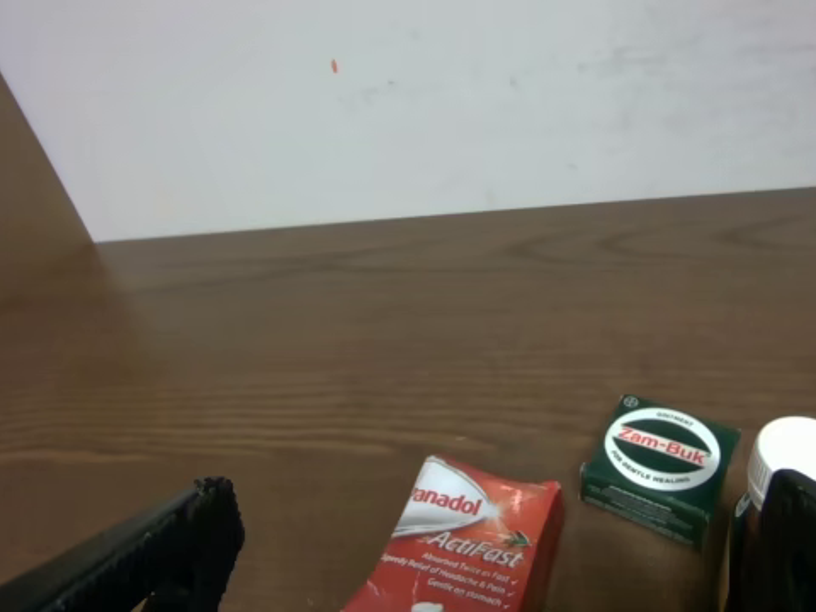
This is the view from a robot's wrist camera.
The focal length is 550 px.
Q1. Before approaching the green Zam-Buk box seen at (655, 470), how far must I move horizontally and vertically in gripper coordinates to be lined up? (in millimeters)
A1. In the gripper frame, pointing the fingers straight at the green Zam-Buk box seen at (655, 470) calls for a shift of 83 mm to the right and 116 mm down.

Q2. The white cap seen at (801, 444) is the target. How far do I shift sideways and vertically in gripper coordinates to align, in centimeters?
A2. Aligning the claw with the white cap seen at (801, 444) in the tool frame takes 9.7 cm to the right and 3.9 cm down.

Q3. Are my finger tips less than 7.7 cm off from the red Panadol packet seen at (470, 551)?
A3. No

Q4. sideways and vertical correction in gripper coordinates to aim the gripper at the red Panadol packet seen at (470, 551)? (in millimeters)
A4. It's 5 mm to the left and 120 mm down.

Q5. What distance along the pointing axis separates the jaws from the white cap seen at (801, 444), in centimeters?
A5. 6.1 cm.

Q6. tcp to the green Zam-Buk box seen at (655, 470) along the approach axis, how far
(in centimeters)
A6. 13.4 cm more.

